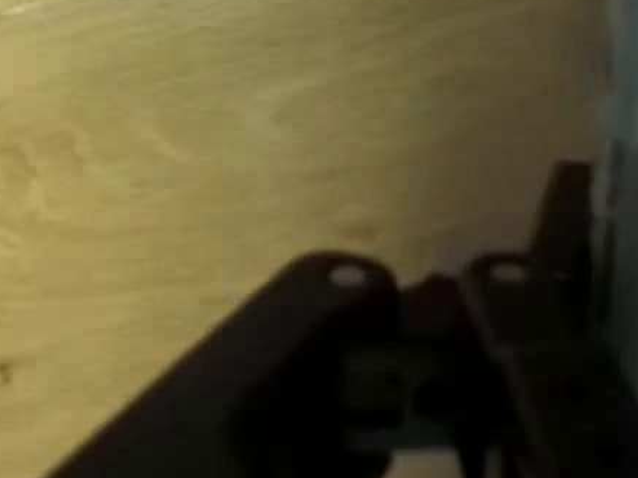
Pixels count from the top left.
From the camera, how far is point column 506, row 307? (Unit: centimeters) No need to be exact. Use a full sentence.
Measured from the camera, point column 506, row 307 is 12 centimeters away.
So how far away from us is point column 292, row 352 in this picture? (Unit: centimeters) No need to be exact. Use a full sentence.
Point column 292, row 352 lies at roughly 11 centimeters from the camera.
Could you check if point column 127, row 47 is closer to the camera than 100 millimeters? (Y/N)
N
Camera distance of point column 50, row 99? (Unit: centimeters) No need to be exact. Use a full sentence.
Seen from the camera, point column 50, row 99 lies at a depth of 32 centimeters.
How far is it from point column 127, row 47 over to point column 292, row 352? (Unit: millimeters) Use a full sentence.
Measured point to point, point column 127, row 47 and point column 292, row 352 are 221 millimeters apart.
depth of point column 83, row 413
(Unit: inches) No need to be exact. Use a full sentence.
From the viewpoint of this photo, point column 83, row 413 is 14 inches away.
